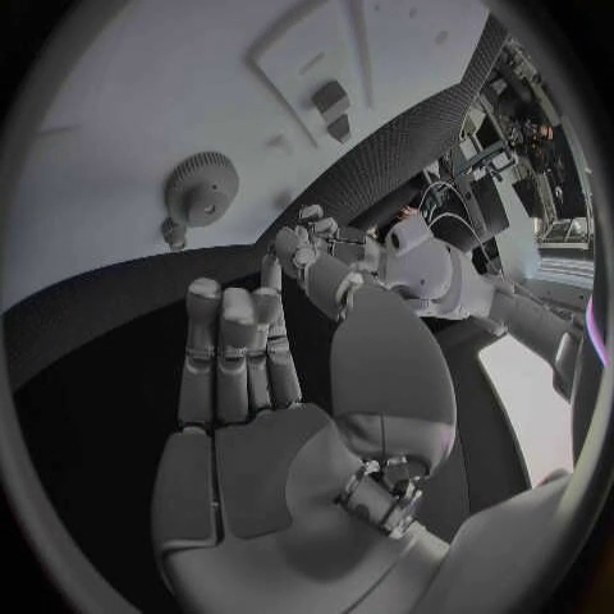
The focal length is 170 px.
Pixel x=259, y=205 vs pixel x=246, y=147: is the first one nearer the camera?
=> no
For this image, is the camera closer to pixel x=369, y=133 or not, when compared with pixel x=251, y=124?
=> no
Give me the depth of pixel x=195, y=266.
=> 0.227 metres
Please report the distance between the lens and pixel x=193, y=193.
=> 0.099 metres
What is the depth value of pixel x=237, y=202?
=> 0.163 metres
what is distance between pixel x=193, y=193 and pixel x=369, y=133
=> 0.210 metres
